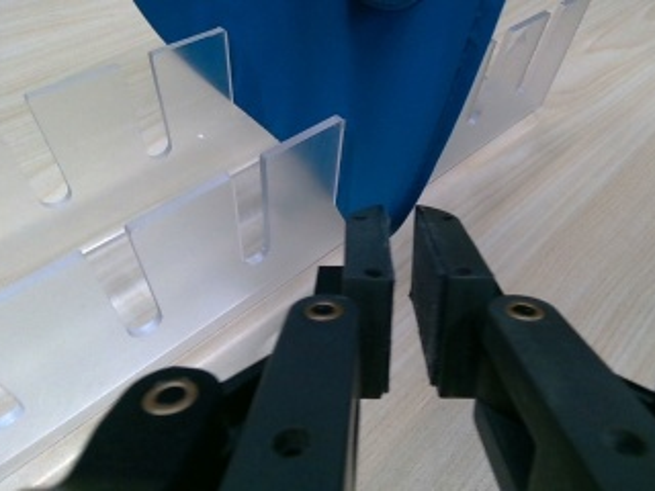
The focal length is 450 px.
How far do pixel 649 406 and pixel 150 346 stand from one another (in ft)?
0.479

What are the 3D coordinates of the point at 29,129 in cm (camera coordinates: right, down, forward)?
(-14.9, -5.8, 23.6)

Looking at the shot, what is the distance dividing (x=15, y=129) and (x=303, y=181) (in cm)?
17.5

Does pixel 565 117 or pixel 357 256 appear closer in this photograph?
pixel 357 256

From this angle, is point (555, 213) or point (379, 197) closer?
point (379, 197)

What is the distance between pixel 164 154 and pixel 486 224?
14.9 centimetres

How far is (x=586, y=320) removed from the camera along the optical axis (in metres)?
0.169

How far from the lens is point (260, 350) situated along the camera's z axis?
0.539ft

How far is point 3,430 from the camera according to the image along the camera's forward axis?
0.145 metres

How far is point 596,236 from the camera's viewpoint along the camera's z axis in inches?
7.63

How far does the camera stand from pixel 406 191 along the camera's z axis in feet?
0.471

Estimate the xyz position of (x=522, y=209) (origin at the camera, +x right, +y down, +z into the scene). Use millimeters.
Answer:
(93, -17, 204)

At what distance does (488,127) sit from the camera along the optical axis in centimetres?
21.6

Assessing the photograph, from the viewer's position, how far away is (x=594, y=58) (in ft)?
0.928

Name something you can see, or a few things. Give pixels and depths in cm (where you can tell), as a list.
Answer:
- clear rack [89, 307]
- blue cap [396, 93]: 13.6 cm

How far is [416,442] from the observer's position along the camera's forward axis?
0.145m

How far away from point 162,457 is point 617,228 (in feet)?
0.701

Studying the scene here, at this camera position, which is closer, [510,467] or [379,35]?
[510,467]
